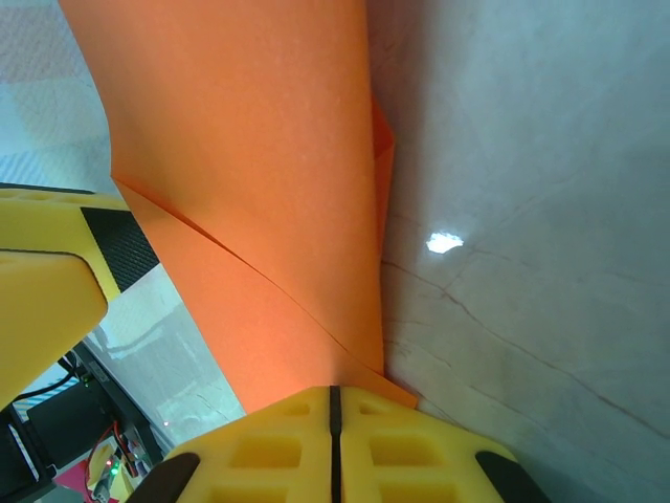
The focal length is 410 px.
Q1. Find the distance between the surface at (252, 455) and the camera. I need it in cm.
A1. 7 centimetres

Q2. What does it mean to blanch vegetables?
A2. Boil briefly, then chill in ice water

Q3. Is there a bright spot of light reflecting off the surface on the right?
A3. Yes, there is

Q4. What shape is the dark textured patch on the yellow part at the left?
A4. Four-sided, with slanted edges

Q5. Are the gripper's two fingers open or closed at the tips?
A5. Closed together

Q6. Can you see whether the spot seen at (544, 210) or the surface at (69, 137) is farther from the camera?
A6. the surface at (69, 137)

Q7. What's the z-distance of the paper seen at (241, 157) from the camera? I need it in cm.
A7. 7 centimetres

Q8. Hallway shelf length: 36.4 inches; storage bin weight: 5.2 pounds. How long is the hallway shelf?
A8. 36.4 inches

